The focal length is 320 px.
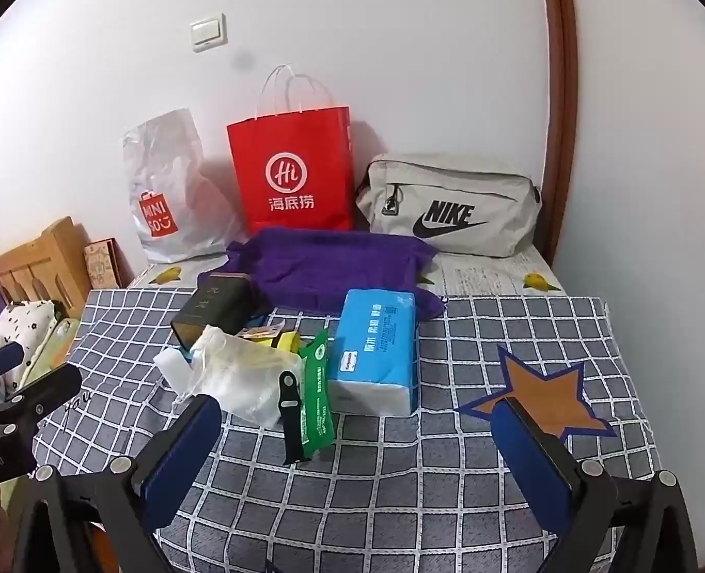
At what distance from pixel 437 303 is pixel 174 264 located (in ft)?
1.870

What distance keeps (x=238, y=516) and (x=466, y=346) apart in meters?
0.338

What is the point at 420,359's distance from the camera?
1.252 ft

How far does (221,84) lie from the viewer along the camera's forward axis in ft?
1.942

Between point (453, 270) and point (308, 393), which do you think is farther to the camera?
point (453, 270)

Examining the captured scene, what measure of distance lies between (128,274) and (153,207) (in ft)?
1.685

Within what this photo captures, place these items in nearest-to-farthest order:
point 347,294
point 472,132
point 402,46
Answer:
point 347,294 → point 402,46 → point 472,132

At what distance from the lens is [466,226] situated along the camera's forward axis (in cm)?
56.7

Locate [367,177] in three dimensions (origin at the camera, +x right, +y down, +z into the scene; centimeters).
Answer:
(3.3, -24.1, 67.4)

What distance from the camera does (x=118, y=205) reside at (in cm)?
75.9

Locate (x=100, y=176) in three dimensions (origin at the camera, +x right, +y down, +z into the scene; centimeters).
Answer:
(-77.1, -35.2, 70.5)

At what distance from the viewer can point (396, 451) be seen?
0.930 ft

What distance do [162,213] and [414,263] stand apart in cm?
50.3

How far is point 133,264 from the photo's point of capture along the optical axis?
875 mm

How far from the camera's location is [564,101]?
1.706 ft

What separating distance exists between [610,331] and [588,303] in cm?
6.2

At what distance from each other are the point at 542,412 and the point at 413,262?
0.309 metres

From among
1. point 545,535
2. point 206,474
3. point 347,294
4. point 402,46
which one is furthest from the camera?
point 402,46

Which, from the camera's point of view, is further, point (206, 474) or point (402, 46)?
point (402, 46)

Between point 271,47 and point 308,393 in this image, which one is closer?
point 308,393

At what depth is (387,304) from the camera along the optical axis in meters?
0.388

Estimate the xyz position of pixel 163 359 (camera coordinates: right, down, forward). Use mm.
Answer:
(-211, 79, 303)

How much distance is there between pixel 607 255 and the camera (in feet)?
1.619
